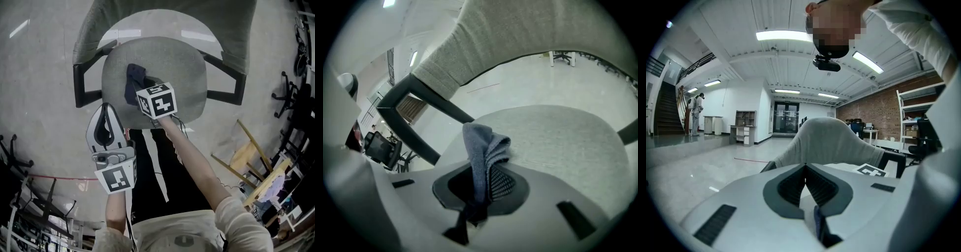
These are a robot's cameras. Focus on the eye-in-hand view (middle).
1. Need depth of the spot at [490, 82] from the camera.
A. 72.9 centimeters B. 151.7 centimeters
B. 151.7 centimeters
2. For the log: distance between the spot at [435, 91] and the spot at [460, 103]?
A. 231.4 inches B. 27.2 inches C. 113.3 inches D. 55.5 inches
D. 55.5 inches
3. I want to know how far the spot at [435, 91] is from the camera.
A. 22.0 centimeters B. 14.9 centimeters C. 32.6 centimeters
B. 14.9 centimeters
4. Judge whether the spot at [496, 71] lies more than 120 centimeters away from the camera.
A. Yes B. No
A. Yes
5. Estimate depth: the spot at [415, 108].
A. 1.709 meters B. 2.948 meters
B. 2.948 meters
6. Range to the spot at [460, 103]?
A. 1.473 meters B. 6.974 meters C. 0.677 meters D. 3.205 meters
A. 1.473 meters
